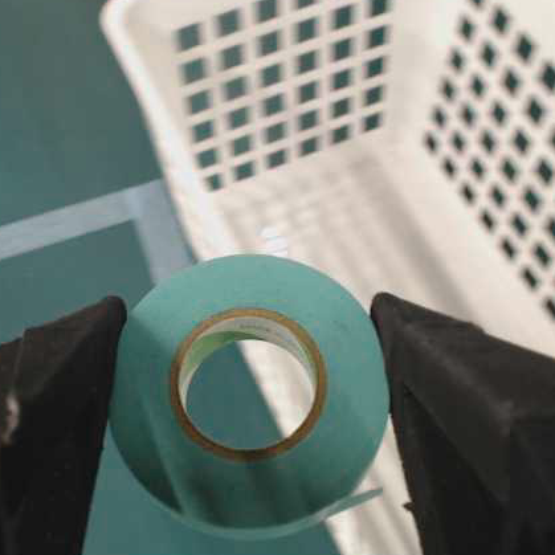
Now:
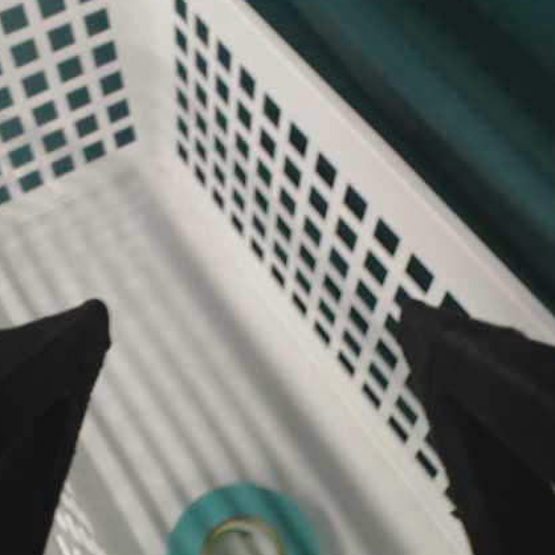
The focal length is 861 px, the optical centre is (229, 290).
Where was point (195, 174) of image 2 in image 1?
[441, 167]
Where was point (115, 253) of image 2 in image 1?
[353, 239]
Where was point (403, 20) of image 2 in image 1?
out of view
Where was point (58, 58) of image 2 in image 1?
[335, 38]
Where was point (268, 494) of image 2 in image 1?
hidden
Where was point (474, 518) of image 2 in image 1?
on the gripper
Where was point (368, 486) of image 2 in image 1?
out of view
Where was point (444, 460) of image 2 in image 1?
on the gripper
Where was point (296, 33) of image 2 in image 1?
hidden
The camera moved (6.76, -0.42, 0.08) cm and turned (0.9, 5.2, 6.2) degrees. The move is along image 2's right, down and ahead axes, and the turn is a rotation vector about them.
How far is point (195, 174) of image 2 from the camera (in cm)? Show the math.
Same point in image 1: (441, 167)
Lens distortion: small
Without the rotation = (441, 167) rotated by (-0.9, -5.2, -6.2) degrees = (346, 165)
Disparity in x = 346 - 195 = 151 px
Pixels from centre = 346 - 229 = 117 px
Depth = (focal length * move right - pixels from centre * move ahead) / disparity = (861 * 6.76 - 117 * 0.08) / 151 = (5820.36 - 9.36) / 151 = 5811 / 151 = 38.5 cm
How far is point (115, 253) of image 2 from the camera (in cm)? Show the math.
Same point in image 1: (353, 239)
Lens distortion: small
Without the rotation = (353, 239) rotated by (-0.9, -5.2, -6.2) degrees = (269, 244)
Disparity in x = 269 - 115 = 154 px
Pixels from centre = 269 - 229 = 40 px
Depth = (focal length * move right - pixels from centre * move ahead) / disparity = (861 * 6.76 - 40 * 0.08) / 154 = (5820.36 - 3.2) / 154 = 5817.16 / 154 = 37.8 cm
